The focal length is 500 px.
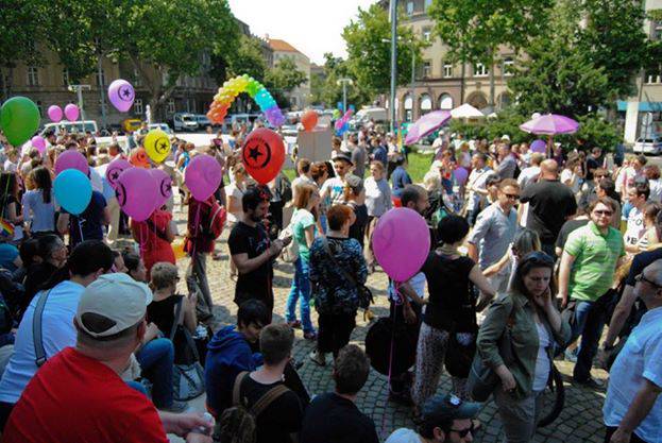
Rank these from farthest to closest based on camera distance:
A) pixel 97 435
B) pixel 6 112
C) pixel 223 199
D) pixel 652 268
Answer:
pixel 223 199 > pixel 6 112 > pixel 652 268 > pixel 97 435

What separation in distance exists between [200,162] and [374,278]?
3259 mm

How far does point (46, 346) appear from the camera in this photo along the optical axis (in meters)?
2.67

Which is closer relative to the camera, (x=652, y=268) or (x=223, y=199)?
(x=652, y=268)

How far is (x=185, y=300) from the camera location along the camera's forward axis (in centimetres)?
403

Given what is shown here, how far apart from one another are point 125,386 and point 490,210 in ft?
13.9

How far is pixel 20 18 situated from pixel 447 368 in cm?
4532

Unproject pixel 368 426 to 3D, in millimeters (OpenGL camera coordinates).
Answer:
(176, -970, -2387)

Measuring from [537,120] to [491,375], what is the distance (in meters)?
9.09

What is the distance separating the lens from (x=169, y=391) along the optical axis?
395 cm

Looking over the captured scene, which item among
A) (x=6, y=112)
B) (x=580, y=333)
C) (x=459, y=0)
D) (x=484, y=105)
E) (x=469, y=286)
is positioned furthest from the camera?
(x=484, y=105)

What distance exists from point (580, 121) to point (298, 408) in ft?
53.5

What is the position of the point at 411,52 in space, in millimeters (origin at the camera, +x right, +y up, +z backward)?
(6709, 14035, -41906)

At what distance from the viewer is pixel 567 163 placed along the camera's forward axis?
31.5 feet

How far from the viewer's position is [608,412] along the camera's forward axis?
9.03 ft

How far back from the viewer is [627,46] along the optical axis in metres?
33.8

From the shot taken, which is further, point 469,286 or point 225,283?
point 225,283

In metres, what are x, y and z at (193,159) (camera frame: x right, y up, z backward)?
(-1.61, 0.72, -5.91)

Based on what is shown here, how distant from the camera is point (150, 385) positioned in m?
3.85

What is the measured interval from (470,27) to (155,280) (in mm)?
36413

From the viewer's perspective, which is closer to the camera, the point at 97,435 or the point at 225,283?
the point at 97,435

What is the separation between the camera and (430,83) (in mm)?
56500

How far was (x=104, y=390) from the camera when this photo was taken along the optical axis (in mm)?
1680
